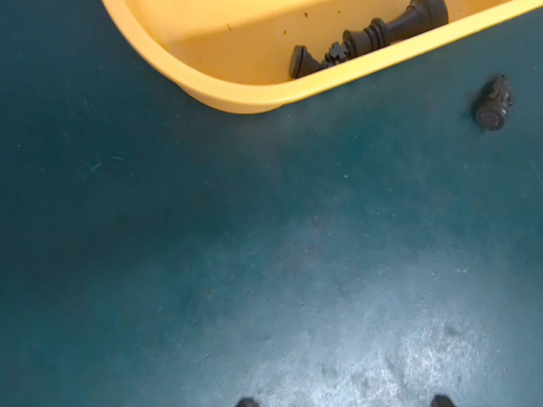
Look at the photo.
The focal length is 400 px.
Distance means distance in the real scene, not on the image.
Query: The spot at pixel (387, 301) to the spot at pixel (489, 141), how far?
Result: Roughly 0.10 metres.
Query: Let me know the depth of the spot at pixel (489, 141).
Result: I'd say 0.22 metres.
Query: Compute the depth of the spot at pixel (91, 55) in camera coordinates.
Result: The depth is 0.19 metres.
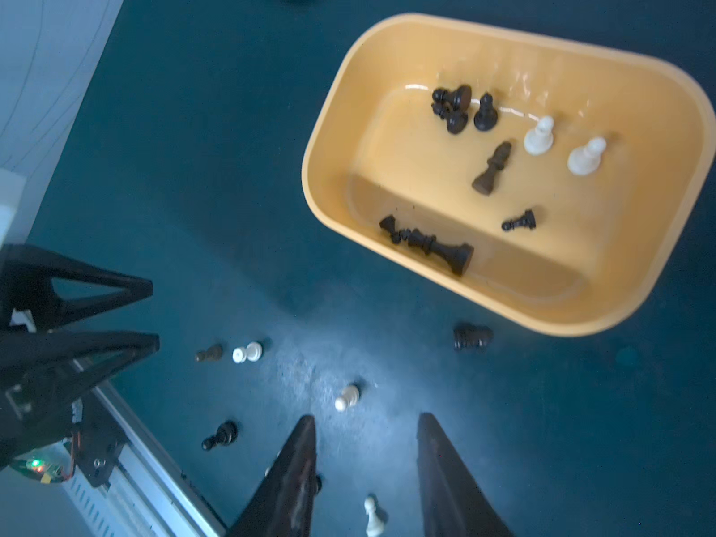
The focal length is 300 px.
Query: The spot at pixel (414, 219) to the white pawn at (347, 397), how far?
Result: Roughly 0.16 metres.
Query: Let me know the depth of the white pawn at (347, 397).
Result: I'd say 0.28 metres.
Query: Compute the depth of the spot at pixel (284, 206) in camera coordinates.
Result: The depth is 0.33 metres.
